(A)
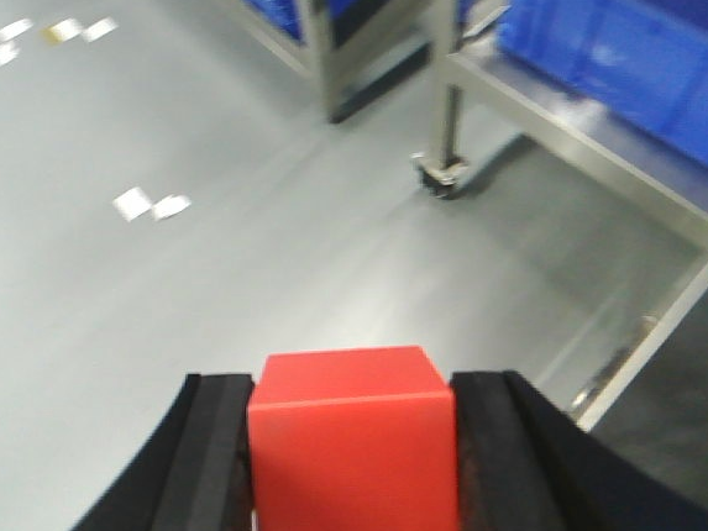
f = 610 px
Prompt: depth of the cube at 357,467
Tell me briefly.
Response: It's roughly 0.11 meters from the lens.

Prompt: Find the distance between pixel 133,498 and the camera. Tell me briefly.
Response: About 0.08 meters.

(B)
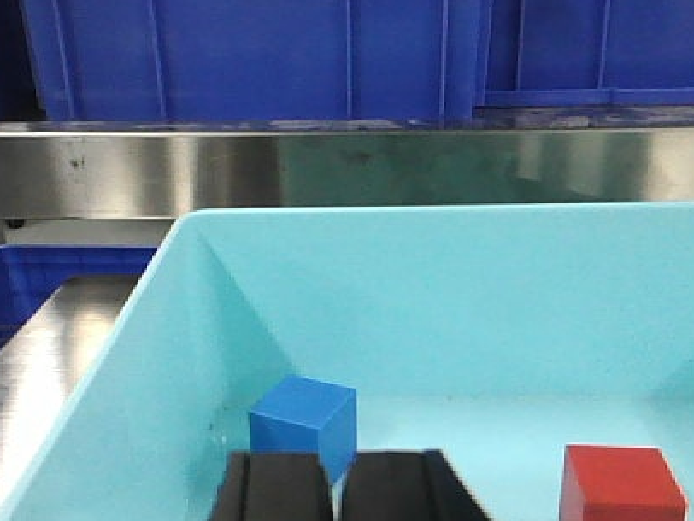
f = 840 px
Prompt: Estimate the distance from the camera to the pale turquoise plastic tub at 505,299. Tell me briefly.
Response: Around 0.41 meters.

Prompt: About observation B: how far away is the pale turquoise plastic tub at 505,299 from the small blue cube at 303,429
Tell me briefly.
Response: About 0.13 meters.

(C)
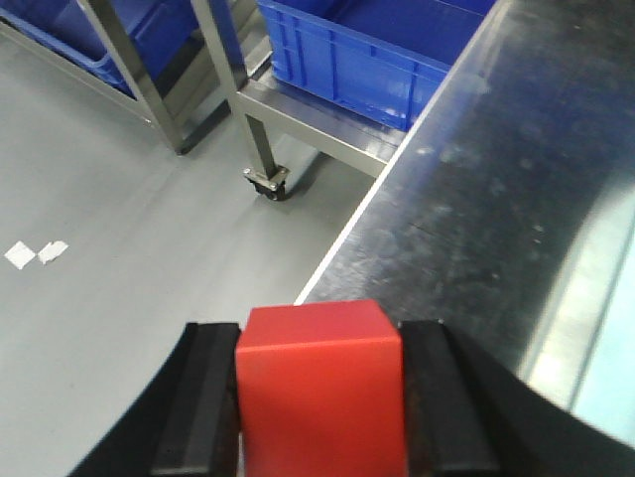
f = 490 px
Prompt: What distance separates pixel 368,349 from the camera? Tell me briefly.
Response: It's about 0.10 meters away.

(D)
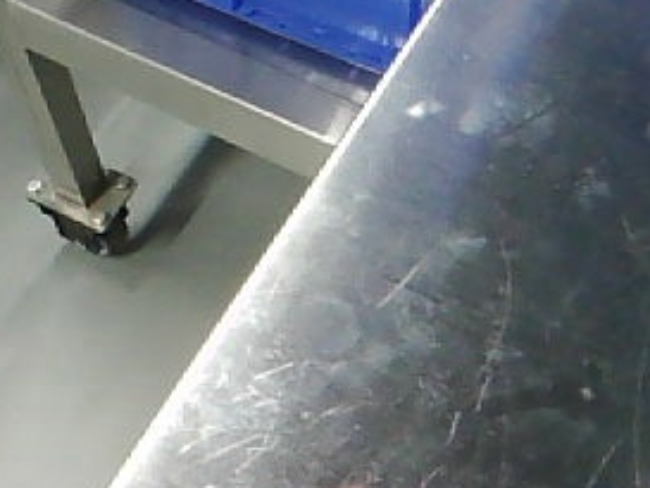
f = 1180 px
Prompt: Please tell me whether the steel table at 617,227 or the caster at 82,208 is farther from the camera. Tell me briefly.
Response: The caster is further.

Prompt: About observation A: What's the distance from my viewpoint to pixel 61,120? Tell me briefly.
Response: Its depth is about 1.48 meters.

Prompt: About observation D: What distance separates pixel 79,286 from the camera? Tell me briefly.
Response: It's roughly 1.23 meters from the lens.

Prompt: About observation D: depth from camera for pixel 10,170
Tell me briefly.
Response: Depth: 1.32 meters.

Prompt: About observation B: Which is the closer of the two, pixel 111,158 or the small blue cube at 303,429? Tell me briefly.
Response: The small blue cube at 303,429 is closest.

